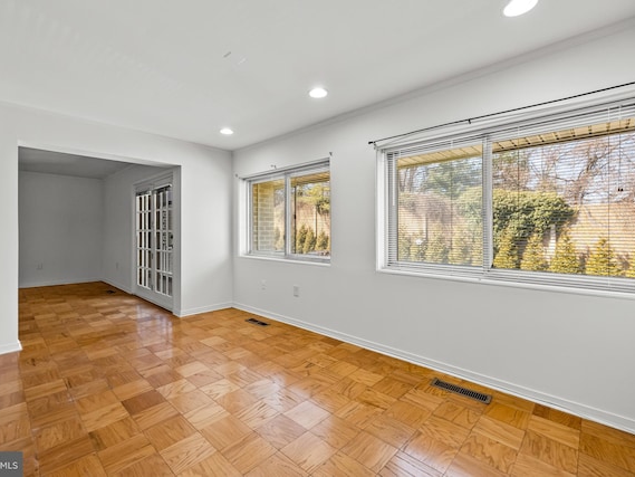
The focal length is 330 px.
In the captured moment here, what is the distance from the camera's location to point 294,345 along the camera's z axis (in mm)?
3430

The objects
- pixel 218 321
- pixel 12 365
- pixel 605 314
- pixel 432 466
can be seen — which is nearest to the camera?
pixel 432 466

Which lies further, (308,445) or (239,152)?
(239,152)

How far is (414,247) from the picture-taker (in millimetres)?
3135

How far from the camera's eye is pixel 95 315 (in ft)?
14.8

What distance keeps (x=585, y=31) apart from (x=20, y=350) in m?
5.23

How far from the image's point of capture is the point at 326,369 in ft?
9.45

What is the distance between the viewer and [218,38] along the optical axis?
209 cm

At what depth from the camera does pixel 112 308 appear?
16.1 ft

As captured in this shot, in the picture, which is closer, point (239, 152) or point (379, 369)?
point (379, 369)

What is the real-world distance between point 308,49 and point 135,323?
12.5 feet

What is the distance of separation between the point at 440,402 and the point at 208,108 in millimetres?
3235

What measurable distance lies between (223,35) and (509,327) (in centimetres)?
279

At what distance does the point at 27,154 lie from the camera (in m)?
5.15

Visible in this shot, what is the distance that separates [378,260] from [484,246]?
0.93m

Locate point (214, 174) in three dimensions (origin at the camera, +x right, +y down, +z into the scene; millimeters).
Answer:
(-1492, -919, 4756)

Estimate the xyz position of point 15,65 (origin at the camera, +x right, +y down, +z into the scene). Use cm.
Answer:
(-222, -127, 234)

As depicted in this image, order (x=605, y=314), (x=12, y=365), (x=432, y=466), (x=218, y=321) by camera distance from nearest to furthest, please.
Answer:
(x=432, y=466) < (x=605, y=314) < (x=12, y=365) < (x=218, y=321)

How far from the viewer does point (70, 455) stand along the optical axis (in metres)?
1.72

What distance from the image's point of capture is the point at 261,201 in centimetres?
481

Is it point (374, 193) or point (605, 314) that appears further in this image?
point (374, 193)

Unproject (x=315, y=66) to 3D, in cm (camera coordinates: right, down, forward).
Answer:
(-2, -128, 249)

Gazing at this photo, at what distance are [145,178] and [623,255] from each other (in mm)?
5844
